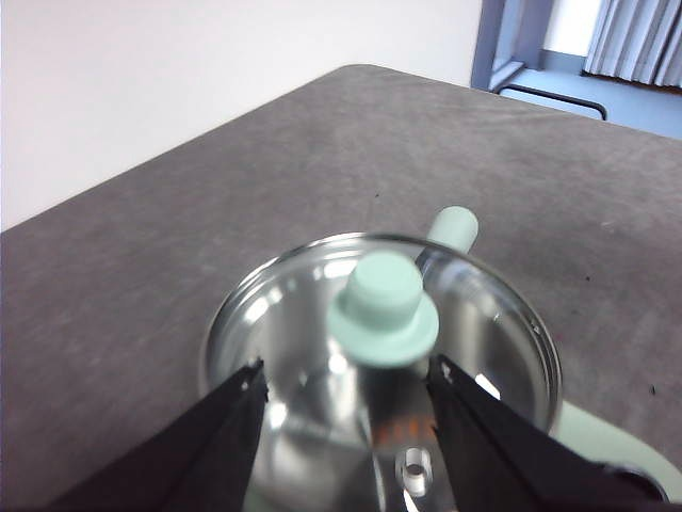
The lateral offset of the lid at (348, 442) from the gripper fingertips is 1 mm to the left.
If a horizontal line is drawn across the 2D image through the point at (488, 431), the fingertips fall above it.
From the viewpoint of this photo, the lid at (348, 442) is 224 mm away.
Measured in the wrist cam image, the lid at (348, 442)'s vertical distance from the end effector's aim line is 88 mm down.
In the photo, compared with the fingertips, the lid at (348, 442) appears lower.
